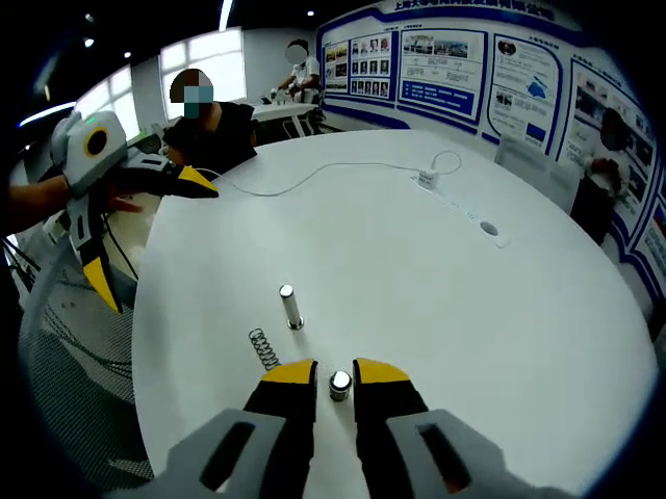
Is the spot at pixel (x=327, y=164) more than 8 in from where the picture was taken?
Yes.
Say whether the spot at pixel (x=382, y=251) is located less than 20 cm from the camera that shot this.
No.
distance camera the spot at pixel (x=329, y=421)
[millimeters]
About 147 mm.
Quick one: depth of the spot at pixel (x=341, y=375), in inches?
About 5.0 in.
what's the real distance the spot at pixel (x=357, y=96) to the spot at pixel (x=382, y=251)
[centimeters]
About 362.2 cm.
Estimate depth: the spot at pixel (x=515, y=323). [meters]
About 0.202 m.
